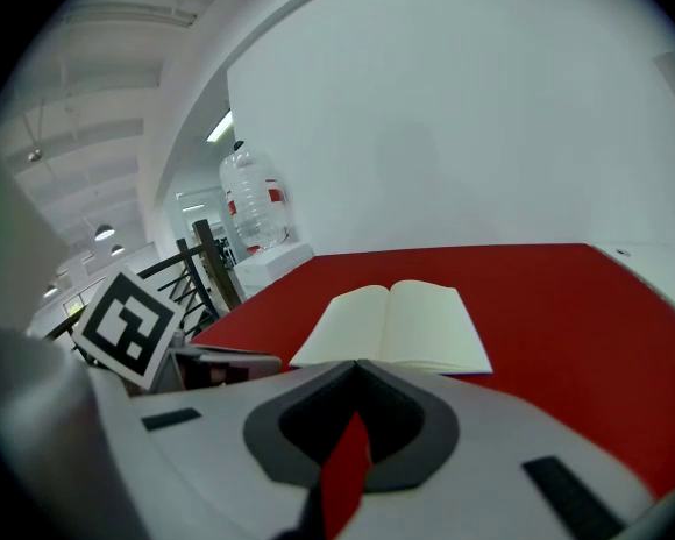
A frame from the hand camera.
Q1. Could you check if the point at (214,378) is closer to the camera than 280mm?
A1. Yes

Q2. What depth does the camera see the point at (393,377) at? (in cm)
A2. It's 7.5cm away.

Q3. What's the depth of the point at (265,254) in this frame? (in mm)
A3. It's about 777mm away.

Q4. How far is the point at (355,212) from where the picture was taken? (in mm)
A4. Roughly 706mm.

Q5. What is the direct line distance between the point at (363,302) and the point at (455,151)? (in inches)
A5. 22.1in or so.

